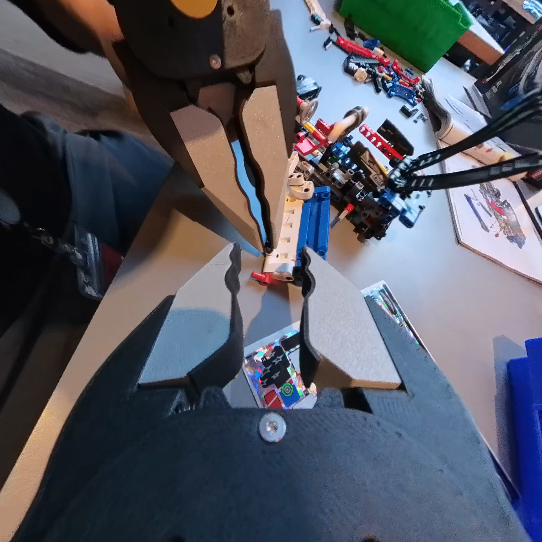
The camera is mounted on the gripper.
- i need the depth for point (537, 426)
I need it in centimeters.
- Around 18cm.
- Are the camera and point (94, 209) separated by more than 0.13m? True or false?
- True.
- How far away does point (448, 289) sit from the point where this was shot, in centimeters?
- 26cm or so.
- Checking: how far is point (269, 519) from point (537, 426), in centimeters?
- Somewhere around 26cm.
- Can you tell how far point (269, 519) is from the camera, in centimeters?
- Approximately 4cm.
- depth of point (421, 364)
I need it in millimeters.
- 68mm.
